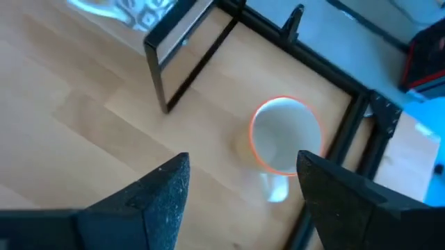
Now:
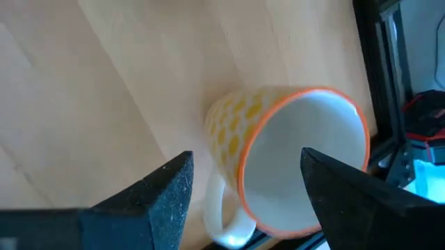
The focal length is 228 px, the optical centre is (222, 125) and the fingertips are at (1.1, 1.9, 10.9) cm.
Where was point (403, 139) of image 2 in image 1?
[369, 92]
